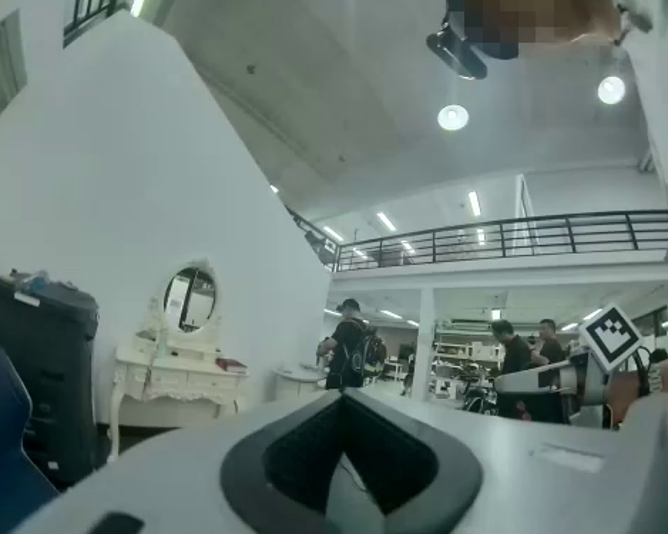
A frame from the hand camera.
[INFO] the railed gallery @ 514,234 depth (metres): 3.4
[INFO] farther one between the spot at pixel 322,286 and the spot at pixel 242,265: spot at pixel 322,286
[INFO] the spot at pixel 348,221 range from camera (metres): 6.9
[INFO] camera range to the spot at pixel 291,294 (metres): 2.5
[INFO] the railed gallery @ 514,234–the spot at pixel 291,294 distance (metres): 4.2
